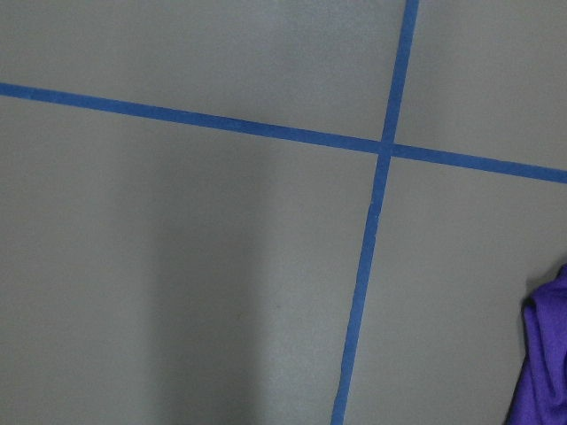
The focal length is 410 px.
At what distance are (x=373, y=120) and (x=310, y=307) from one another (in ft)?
0.513

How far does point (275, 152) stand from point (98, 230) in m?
0.157

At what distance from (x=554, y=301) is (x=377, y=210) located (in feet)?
0.466

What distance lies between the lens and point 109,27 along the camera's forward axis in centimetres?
32.2

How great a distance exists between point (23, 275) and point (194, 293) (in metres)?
0.143

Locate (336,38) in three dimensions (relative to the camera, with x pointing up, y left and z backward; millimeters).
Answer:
(133, -40, -316)

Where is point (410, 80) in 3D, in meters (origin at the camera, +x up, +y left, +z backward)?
(0.101, -0.097, -0.315)

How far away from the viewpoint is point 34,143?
331 millimetres

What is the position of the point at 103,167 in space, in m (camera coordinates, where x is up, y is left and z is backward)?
(0.035, 0.146, -0.330)

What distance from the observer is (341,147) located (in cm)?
32.0

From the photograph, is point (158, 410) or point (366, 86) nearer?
point (366, 86)

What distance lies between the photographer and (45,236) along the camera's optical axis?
13.19 inches

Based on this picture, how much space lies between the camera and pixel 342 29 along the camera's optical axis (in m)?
0.315

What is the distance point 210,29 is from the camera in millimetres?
319

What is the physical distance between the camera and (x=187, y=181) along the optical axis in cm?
32.8

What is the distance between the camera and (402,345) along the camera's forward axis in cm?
33.0

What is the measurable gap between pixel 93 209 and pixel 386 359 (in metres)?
0.266

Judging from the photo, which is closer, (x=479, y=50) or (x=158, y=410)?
(x=479, y=50)

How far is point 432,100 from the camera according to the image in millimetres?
316

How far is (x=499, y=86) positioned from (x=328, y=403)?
285mm
